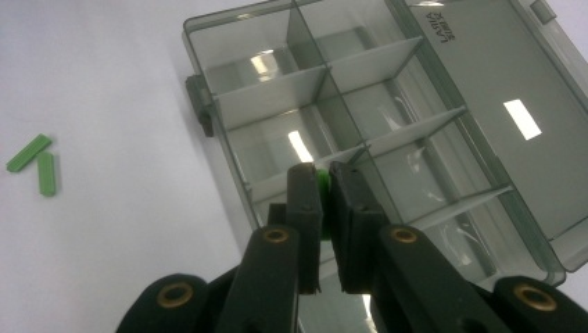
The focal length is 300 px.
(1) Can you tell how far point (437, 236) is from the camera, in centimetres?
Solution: About 18.3 centimetres
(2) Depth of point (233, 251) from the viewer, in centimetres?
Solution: About 16.9 centimetres
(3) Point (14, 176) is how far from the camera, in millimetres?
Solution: About 166 millimetres
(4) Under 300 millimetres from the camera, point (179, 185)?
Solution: Yes
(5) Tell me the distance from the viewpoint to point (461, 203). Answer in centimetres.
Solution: About 16.8 centimetres
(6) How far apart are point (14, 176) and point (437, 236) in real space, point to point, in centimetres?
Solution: About 24.6 centimetres
